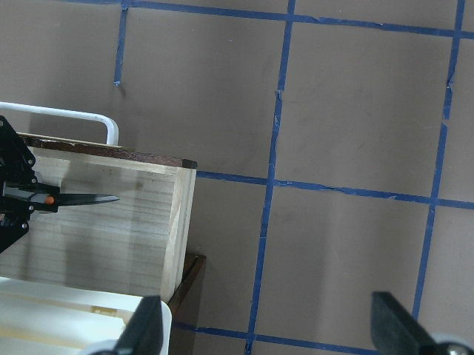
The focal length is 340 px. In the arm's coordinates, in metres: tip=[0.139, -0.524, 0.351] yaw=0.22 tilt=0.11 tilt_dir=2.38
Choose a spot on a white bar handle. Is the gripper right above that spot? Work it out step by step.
White bar handle: pixel (112, 129)
Where the gripper would land: (262, 216)
Error right in the picture ~ -0.156 m
Error up in the picture ~ 0.113 m
Picture right, in the arm's axes = (cos(yaw), sin(yaw)) = (cos(0.22), sin(0.22)) = (0.976, 0.218)
Picture up, in the arm's axes = (-sin(yaw), cos(yaw)) = (-0.218, 0.976)
Move = error right * picture right + error up * picture up = -0.156 * (0.976, 0.218) + 0.113 * (-0.218, 0.976) = (-0.177, 0.076) m
Goal = tip + move = (0.139, -0.524) + (-0.177, 0.076) = (-0.038, -0.448) m
Distance to move = sqrt((-0.177)**2 + 0.076**2) = 0.193 m
Lined up (within 0.02 m)? 0.193 >= 0.02, so no
